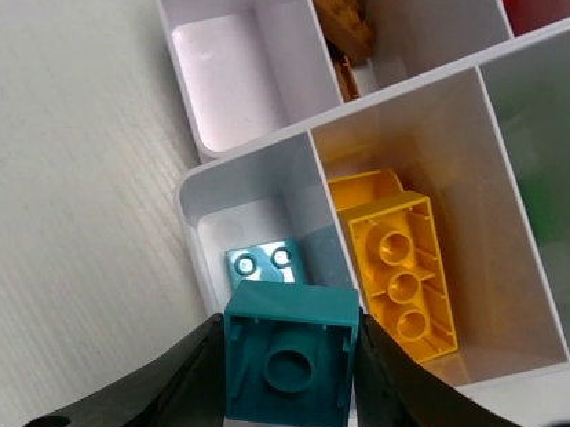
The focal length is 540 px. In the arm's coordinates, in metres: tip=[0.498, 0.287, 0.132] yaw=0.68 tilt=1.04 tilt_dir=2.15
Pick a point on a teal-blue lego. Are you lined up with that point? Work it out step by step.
Teal-blue lego: at (291, 334)
Spot straight below the gripper: (291, 327)
Offset right in the picture ~ -0.002 m
Offset up in the picture ~ -0.002 m
Picture right, in the arm's axes = (cos(yaw), sin(yaw)) = (cos(0.68), sin(0.68)) = (0.778, 0.629)
Picture up, in the arm's axes = (-sin(yaw), cos(yaw)) = (-0.629, 0.778)
Move = offset right * picture right + offset up * picture up = -0.002 * (0.778, 0.629) + (-0.002) * (-0.629, 0.778) = (0.000, -0.003) m
Goal = tip + move = (0.498, 0.287) + (0.000, -0.003) = (0.498, 0.284) m
Distance to move = sqrt(0.000**2 + (-0.003)**2) = 0.003 m
Lined up (within 0.02 m)? 0.003 < 0.02, so yes
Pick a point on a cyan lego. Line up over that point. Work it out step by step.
Cyan lego: at (269, 262)
Spot straight below the gripper: (291, 327)
Offset right in the picture ~ 0.001 m
Offset up in the picture ~ 0.031 m
Picture right, in the arm's axes = (cos(yaw), sin(yaw)) = (cos(0.68), sin(0.68)) = (0.778, 0.629)
Picture up, in the arm's axes = (-sin(yaw), cos(yaw)) = (-0.629, 0.778)
Move = offset right * picture right + offset up * picture up = 0.001 * (0.778, 0.629) + 0.031 * (-0.629, 0.778) = (-0.019, 0.025) m
Goal = tip + move = (0.498, 0.287) + (-0.019, 0.025) = (0.479, 0.312) m
Distance to move = sqrt((-0.019)**2 + 0.025**2) = 0.031 m
Lined up already (within 0.02 m)? 0.031 >= 0.02, so no
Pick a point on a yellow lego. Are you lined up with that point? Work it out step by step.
Yellow lego: at (391, 232)
Spot straight below the gripper: (291, 327)
Offset right in the picture ~ 0.040 m
Offset up in the picture ~ 0.036 m
Picture right, in the arm's axes = (cos(yaw), sin(yaw)) = (cos(0.68), sin(0.68)) = (0.778, 0.629)
Picture up, in the arm's axes = (-sin(yaw), cos(yaw)) = (-0.629, 0.778)
Move = offset right * picture right + offset up * picture up = 0.040 * (0.778, 0.629) + 0.036 * (-0.629, 0.778) = (0.008, 0.053) m
Goal = tip + move = (0.498, 0.287) + (0.008, 0.053) = (0.506, 0.340) m
Distance to move = sqrt(0.008**2 + 0.053**2) = 0.054 m
Lined up (within 0.02 m)? 0.054 >= 0.02, so no
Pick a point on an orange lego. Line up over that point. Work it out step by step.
Orange lego: at (349, 32)
Spot straight below the gripper: (291, 327)
Offset right in the picture ~ 0.033 m
Offset up in the picture ~ 0.134 m
Picture right, in the arm's axes = (cos(yaw), sin(yaw)) = (cos(0.68), sin(0.68)) = (0.778, 0.629)
Picture up, in the arm's axes = (-sin(yaw), cos(yaw)) = (-0.629, 0.778)
Move = offset right * picture right + offset up * picture up = 0.033 * (0.778, 0.629) + 0.134 * (-0.629, 0.778) = (-0.059, 0.125) m
Goal = tip + move = (0.498, 0.287) + (-0.059, 0.125) = (0.439, 0.412) m
Distance to move = sqrt((-0.059)**2 + 0.125**2) = 0.138 m
Lined up already (within 0.02 m)? 0.138 >= 0.02, so no
